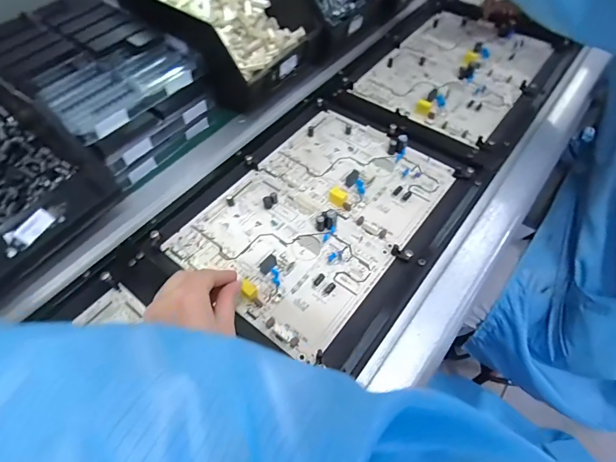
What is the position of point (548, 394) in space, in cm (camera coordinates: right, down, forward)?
(37.6, 25.6, 57.7)

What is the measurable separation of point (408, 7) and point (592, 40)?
1.049ft

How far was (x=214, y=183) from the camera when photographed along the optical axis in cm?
43.7

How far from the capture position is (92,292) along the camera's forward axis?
13.91 inches

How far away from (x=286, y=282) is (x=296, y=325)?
45 mm

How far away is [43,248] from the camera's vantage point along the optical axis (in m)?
0.34

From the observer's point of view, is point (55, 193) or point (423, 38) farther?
point (423, 38)

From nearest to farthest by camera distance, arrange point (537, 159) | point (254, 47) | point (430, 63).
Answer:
point (537, 159) < point (254, 47) < point (430, 63)

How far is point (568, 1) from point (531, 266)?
348 mm

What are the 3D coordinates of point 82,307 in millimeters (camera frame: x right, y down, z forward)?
(-212, 72, 346)

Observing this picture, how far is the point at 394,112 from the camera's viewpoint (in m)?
0.49

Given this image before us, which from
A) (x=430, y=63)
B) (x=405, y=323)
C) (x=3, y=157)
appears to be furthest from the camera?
(x=430, y=63)

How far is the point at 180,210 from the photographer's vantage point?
16.32 inches

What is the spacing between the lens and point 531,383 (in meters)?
0.58

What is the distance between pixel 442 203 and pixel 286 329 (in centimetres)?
22.0

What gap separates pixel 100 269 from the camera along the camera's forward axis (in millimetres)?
363

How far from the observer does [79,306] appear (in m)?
0.34

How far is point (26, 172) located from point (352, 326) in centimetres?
36.8

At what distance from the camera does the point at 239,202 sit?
420 millimetres

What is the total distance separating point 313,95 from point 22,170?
0.35 m

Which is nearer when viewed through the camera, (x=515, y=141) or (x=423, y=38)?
(x=515, y=141)

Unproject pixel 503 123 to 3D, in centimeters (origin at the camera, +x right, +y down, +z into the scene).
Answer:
(25.3, -13.9, 47.7)

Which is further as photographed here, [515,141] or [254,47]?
[254,47]
